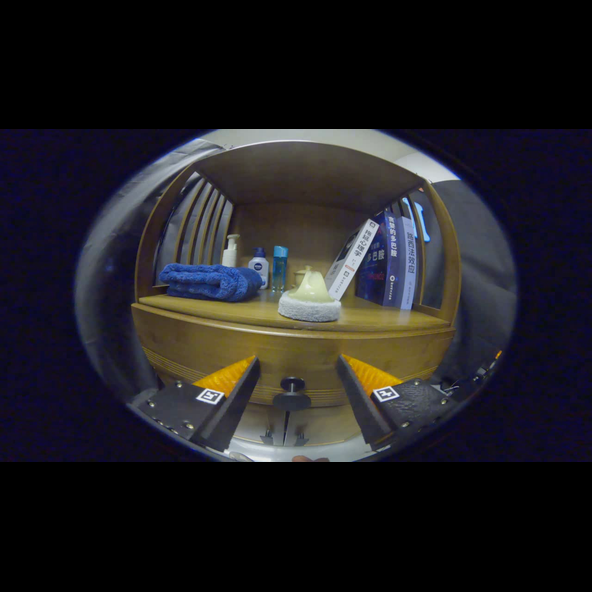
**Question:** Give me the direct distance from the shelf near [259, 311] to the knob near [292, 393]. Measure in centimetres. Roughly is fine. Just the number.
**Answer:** 11

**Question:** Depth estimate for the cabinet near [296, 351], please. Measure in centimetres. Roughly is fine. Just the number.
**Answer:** 14

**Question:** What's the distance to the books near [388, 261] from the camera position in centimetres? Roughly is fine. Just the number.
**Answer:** 28

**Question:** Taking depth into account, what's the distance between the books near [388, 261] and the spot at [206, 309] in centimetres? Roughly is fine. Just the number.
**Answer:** 36

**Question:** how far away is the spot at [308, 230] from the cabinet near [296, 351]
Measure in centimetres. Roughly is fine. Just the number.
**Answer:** 47

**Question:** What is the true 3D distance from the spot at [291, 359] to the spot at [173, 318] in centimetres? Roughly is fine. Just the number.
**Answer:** 15

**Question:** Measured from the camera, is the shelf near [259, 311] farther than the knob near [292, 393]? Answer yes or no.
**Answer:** Yes.

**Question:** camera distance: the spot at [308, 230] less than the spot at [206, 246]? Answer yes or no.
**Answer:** No.

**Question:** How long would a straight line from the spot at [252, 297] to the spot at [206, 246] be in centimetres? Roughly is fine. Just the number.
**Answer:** 24

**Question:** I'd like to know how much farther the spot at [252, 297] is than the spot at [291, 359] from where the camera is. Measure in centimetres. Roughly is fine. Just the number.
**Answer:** 15

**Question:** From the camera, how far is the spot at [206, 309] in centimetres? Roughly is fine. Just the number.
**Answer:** 16

